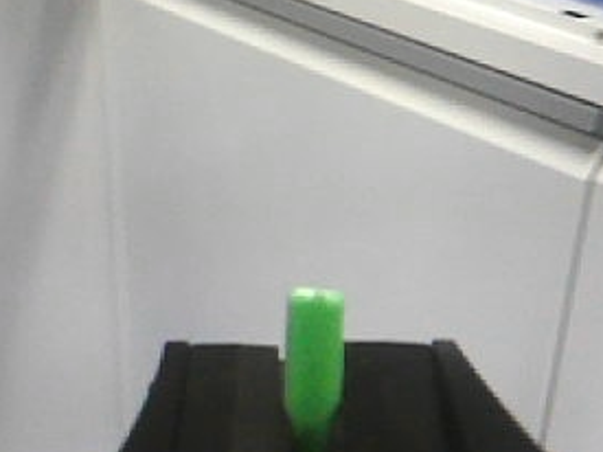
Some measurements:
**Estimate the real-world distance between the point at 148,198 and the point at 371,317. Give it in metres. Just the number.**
0.238

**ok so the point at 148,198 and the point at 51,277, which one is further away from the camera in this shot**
point at 51,277

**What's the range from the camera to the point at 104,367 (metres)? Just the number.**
1.074

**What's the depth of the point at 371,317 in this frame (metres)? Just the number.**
0.780

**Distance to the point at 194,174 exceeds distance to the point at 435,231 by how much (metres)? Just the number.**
0.147

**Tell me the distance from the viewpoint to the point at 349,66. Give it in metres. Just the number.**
0.704

